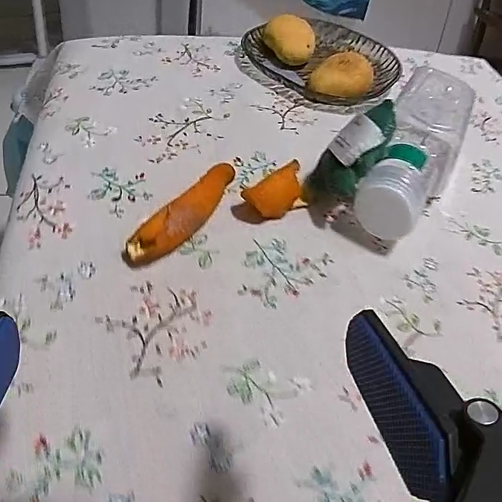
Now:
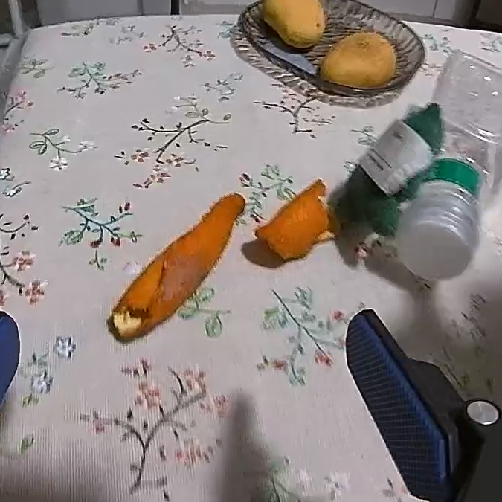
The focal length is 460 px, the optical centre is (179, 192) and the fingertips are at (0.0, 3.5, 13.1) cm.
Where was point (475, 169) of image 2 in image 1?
[424, 153]
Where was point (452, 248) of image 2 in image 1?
[397, 208]
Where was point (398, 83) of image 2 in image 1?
[374, 95]
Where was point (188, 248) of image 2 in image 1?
[187, 200]
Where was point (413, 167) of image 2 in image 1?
[366, 145]
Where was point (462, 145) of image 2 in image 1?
[414, 135]
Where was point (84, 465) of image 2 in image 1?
[95, 354]
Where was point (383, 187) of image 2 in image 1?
[342, 160]
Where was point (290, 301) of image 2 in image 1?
[267, 248]
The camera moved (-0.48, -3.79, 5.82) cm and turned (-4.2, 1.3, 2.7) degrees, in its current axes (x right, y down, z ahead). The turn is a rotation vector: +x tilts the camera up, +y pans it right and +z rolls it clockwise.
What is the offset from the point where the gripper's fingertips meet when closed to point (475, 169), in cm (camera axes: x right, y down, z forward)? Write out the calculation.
In image 1: (424, 153)
Lens distortion: too large to triangulate
Depth ≈ 19.0 cm
Right of the camera ≈ 14.4 cm
Down from the camera ≈ -1.1 cm
From the fingertips = (right, down, depth) − fingertips = (14.4, -1.1, 19.0) − (0.0, 3.5, 13.1) = (14.4, -4.6, 5.9) cm
If I closed now, would that point be between the fingertips? no
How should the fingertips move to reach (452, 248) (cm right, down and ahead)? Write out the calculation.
In image 1: (397, 208)
Lens distortion: too large to triangulate
Depth ≈ 17.4 cm
Right of the camera ≈ 11.9 cm
Down from the camera ≈ 2.4 cm
From the fingertips = (right, down, depth) − fingertips = (11.9, 2.4, 17.4) − (0.0, 3.5, 13.1) = (11.9, -1.1, 4.3) cm
If I closed now, would that point be between the fingertips? no
